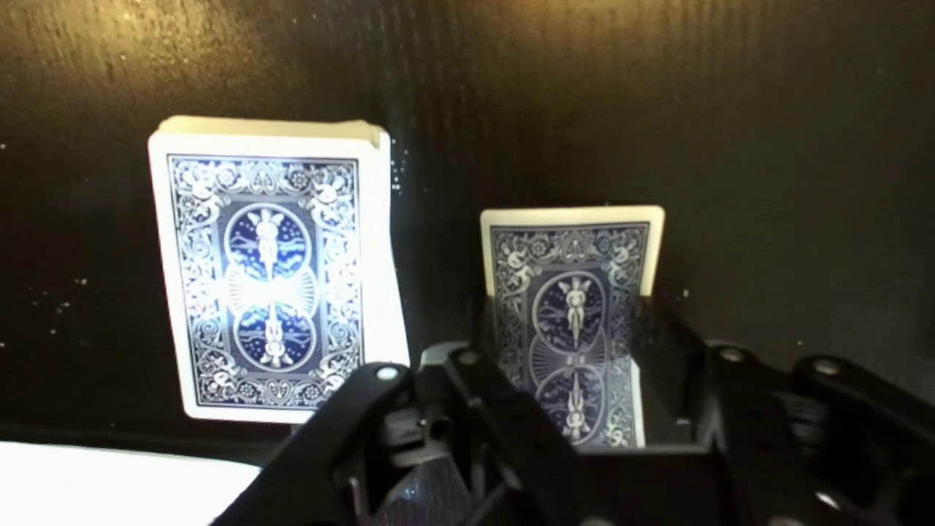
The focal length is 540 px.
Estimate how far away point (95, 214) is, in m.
0.166
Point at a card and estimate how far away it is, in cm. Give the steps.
Position in the image: (271, 188)
Edges: (164, 276), (391, 256)
Size in the image = √((391 - 164)² + (276 - 256)²) = 228 px
Physical size ≈ 6.8 cm
Depth = focal length × physical size / size in the image = 540 × 6.8 / 228 = 16.1 cm
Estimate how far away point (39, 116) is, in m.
0.158
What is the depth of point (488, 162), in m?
0.160
